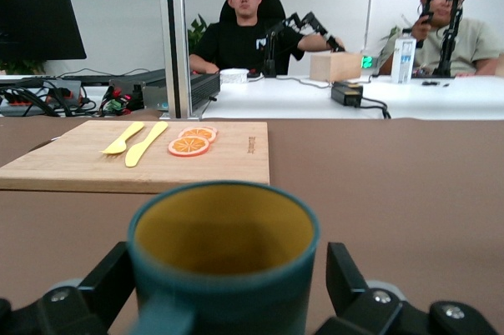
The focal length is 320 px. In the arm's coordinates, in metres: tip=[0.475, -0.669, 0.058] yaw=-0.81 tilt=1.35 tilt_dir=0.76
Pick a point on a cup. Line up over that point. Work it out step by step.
Cup: pixel (224, 256)
Going straight down, the gripper lands at: (231, 277)
Offset right in the image ~ -0.004 m
Offset up in the image ~ 0.007 m
Image right, in the arm's axes = (cos(yaw), sin(yaw)) = (cos(-0.81), sin(-0.81)) = (0.689, -0.724)
Image up, in the arm's axes = (-sin(yaw), cos(yaw)) = (0.724, 0.689)
Move = offset right * image right + offset up * image up = -0.004 * (0.689, -0.724) + 0.007 * (0.724, 0.689) = (0.002, 0.008) m
New position = tip + move = (0.475, -0.669) + (0.002, 0.008) = (0.477, -0.661) m
Length of the move = sqrt(0.002**2 + 0.008**2) = 0.008 m
Lined up to begin with (within 0.02 m)? 0.008 < 0.02, so yes
